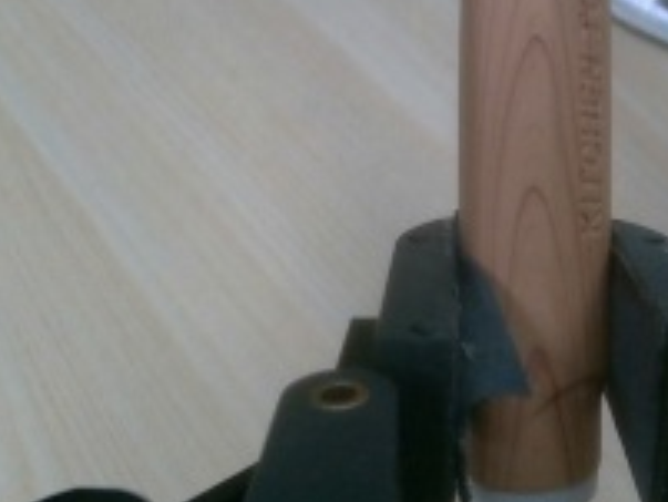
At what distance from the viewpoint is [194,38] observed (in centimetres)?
21.7

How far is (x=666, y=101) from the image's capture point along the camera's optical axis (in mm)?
176

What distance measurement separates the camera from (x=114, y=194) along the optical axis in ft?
0.656

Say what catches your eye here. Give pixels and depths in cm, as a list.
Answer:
- wooden handle [533, 131]: 8.6 cm

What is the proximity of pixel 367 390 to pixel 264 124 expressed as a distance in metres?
0.137

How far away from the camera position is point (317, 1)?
21.3 cm

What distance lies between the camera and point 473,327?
8.9cm

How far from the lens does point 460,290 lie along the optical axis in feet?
0.302

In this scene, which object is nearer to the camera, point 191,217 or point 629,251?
point 629,251

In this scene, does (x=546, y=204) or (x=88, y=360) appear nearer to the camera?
(x=546, y=204)

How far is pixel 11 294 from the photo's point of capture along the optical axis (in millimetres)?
194

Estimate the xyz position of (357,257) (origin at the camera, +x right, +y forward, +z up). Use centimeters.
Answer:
(0.6, 17.7, -0.2)

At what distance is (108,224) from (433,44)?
98mm

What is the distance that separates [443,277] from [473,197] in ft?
0.037

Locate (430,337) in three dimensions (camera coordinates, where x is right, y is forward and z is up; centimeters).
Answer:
(1.0, 7.5, -0.9)

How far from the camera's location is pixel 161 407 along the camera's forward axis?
0.173m

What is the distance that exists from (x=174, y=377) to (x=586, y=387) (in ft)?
0.364

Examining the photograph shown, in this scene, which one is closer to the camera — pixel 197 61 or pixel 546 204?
pixel 546 204
